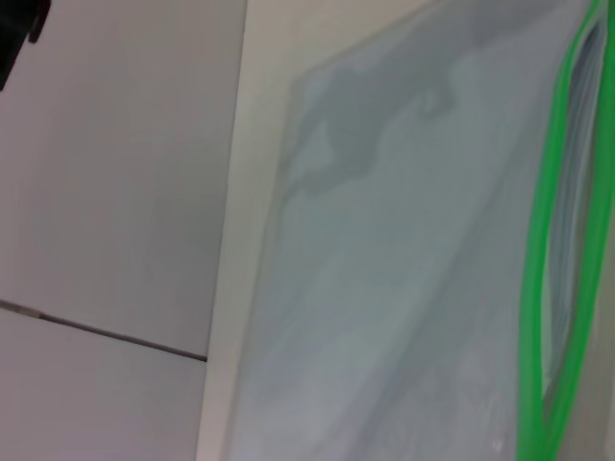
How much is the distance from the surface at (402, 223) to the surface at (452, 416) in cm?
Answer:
10.2 centimeters
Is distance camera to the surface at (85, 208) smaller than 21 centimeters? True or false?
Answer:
False
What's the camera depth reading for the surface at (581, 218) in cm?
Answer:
23.0 centimeters
